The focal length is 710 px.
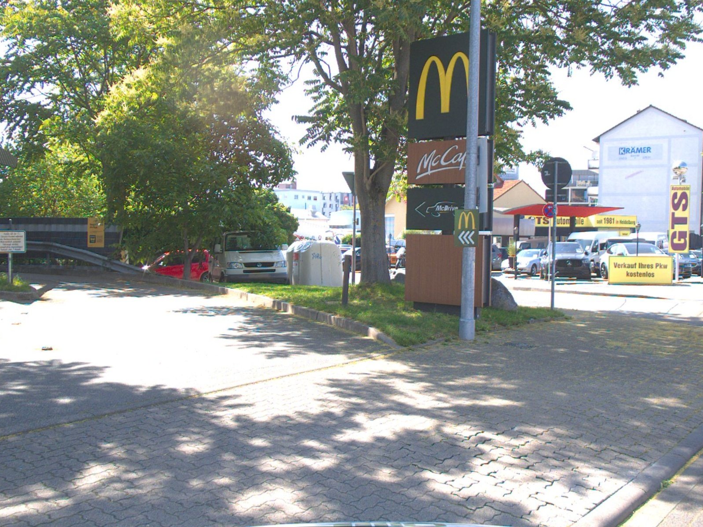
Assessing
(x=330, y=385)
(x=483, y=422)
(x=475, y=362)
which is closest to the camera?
(x=483, y=422)

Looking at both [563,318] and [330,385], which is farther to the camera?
[563,318]

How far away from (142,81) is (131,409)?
7.97m

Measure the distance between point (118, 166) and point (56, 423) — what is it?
14.6 meters

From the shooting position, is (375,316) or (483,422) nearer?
(483,422)

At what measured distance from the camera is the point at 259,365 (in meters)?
7.43

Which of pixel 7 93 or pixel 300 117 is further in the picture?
pixel 7 93

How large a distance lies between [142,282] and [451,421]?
1426 cm

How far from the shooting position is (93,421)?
5.27m

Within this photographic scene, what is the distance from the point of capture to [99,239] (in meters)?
21.3

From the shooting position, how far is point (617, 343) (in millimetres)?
10180

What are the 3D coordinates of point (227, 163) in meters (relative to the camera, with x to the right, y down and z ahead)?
(-3.84, -2.95, 21.89)

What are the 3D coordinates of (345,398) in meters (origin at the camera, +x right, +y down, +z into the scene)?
(-0.06, 1.12, 6.19)

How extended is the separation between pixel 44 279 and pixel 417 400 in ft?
49.8

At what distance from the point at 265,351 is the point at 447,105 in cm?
537

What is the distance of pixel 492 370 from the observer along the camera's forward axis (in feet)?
25.5

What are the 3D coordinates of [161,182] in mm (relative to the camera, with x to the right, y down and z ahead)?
(-5535, -2256, 20617)

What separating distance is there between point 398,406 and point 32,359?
4253 millimetres

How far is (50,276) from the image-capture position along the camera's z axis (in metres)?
19.2

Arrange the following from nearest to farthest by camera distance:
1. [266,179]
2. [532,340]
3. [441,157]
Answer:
1. [532,340]
2. [441,157]
3. [266,179]

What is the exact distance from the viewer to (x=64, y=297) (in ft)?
48.3

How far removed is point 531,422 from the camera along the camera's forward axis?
5.76 m

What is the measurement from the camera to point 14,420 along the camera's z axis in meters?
5.13
